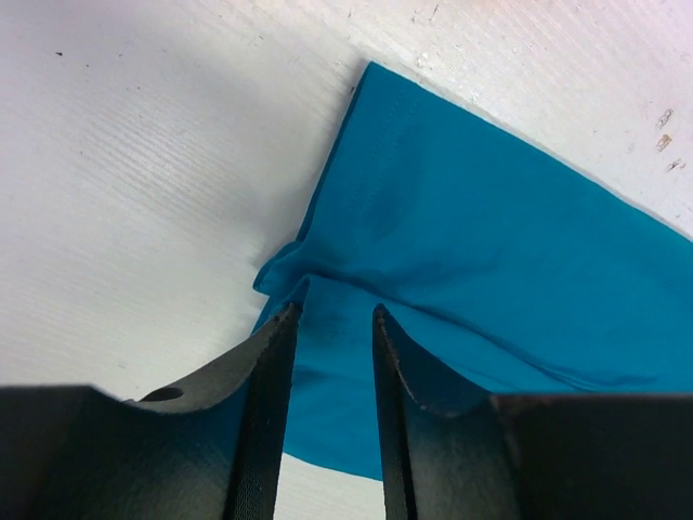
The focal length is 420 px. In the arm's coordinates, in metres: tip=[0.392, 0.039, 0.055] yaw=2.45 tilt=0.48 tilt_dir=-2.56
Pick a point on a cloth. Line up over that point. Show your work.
Cloth: at (543, 286)
Going straight down, the gripper lands at: (321, 292)
Offset right in the image ≈ 0.107 m
Offset up in the image ≈ -0.007 m
Image right, in the arm's axes = (cos(yaw), sin(yaw)) = (cos(2.45), sin(2.45)) = (-0.770, 0.638)
Image up, in the arm's axes = (-sin(yaw), cos(yaw)) = (-0.638, -0.770)
Move = offset right · image right + offset up · image up = 0.107 · (-0.770, 0.638) + (-0.007) · (-0.638, -0.770) = (-0.078, 0.074) m
Target = tip + move = (0.392, 0.039) + (-0.078, 0.074) = (0.314, 0.113) m
Length of the move = √((-0.078)² + 0.074²) = 0.108 m
Lined up to begin with (within 0.02 m)? 0.108 ≥ 0.02, so no
